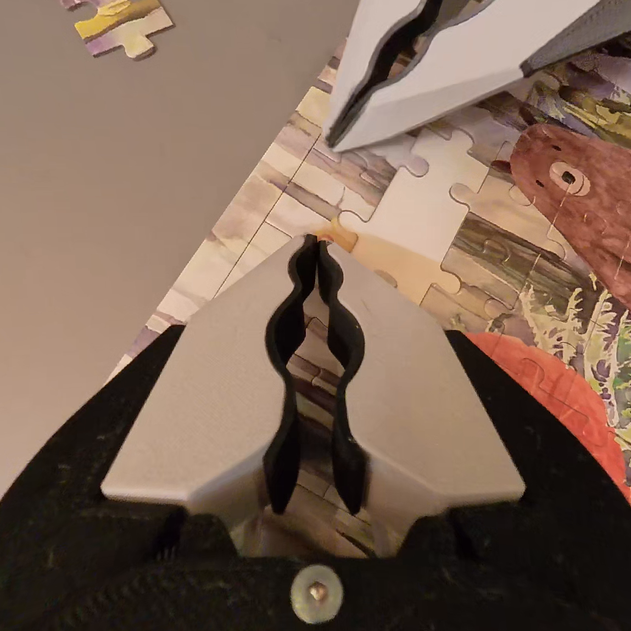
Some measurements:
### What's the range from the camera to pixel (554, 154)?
It's about 17.6 centimetres away.

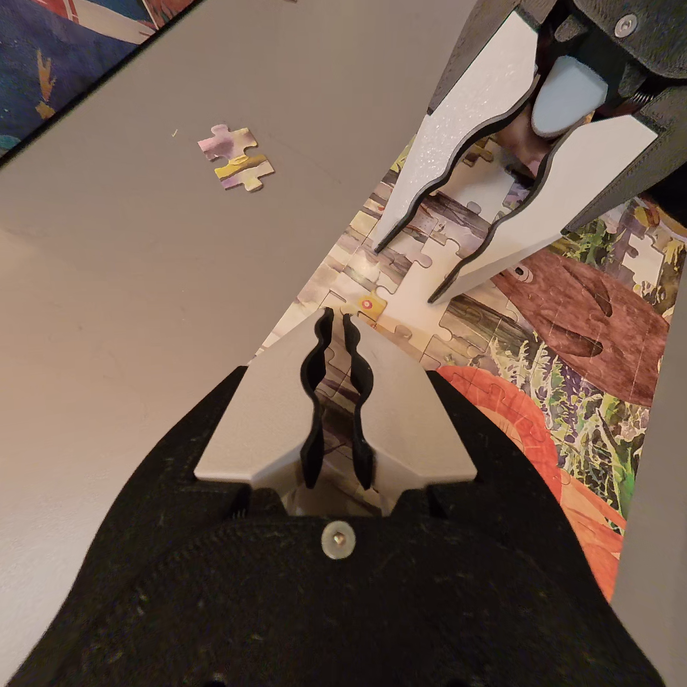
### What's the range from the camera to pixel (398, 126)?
It's about 19.7 centimetres away.

